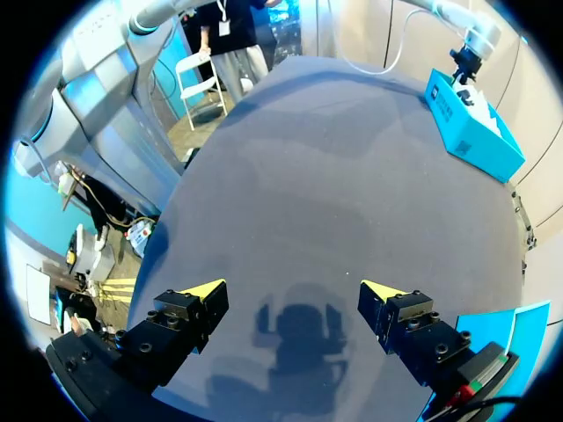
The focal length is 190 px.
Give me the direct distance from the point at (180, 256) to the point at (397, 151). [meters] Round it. Best guess: 0.51 m.
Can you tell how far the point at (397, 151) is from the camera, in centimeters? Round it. About 36 cm.
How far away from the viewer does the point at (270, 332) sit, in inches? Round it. Somewhere near 9 in.
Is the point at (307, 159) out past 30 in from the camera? No
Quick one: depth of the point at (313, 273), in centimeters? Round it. 27 cm from the camera.
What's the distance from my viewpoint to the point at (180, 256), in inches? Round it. Close to 12 in.
